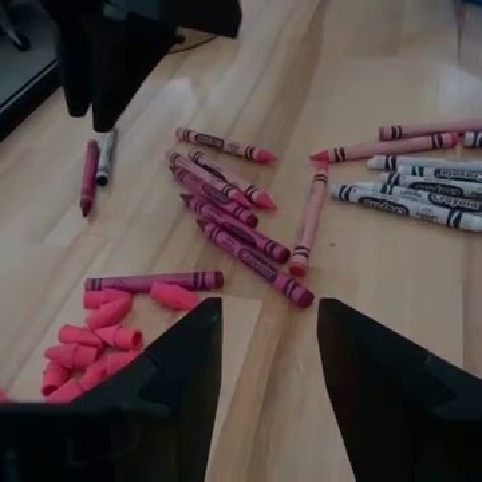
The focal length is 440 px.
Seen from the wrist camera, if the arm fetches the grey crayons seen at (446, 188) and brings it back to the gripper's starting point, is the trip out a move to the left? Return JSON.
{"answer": "no"}

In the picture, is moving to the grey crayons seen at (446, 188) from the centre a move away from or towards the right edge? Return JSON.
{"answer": "towards"}

